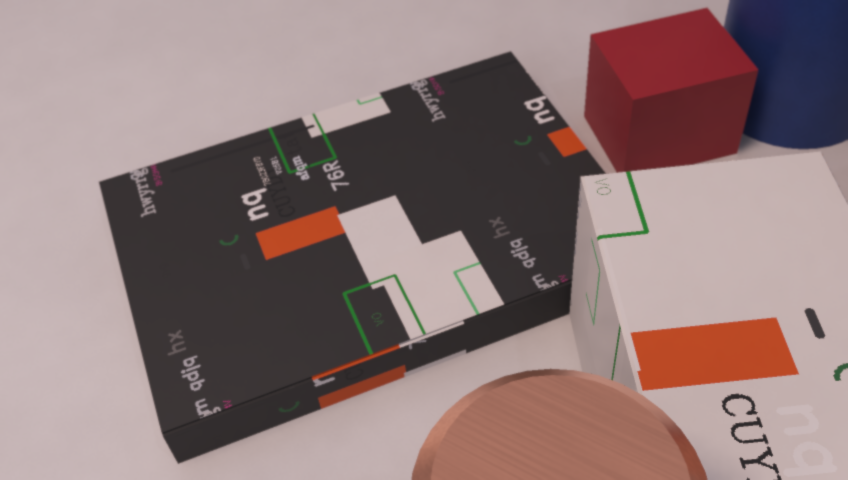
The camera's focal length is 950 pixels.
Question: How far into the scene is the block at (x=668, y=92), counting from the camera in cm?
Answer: roughly 36.2 centimetres

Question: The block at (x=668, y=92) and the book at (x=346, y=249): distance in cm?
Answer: roughly 13.6 centimetres

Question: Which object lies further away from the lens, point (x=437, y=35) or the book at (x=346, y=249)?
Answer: point (x=437, y=35)

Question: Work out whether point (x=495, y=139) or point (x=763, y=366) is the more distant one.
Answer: point (x=495, y=139)

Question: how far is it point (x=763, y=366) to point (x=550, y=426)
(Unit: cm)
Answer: roughly 9.8 centimetres

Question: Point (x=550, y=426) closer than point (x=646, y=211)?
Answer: yes

